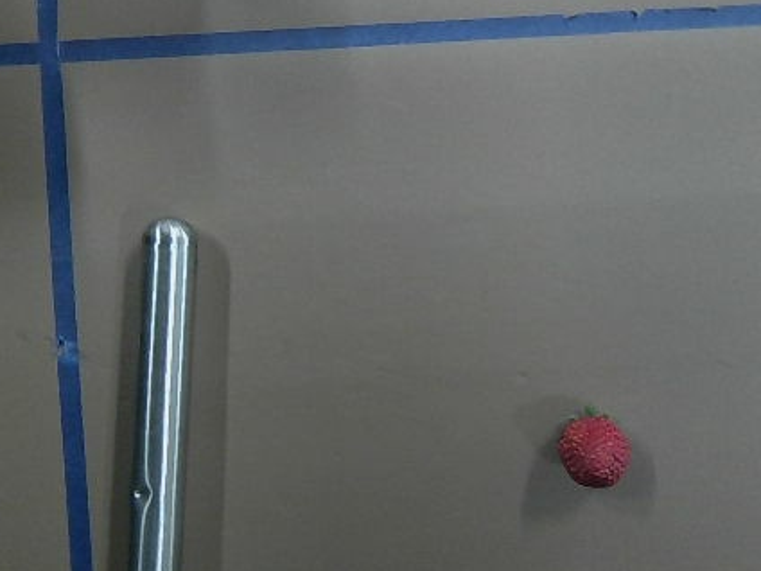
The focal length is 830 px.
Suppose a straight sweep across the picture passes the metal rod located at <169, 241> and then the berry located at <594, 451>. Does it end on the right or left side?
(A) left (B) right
B
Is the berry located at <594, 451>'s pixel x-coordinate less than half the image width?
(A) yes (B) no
B
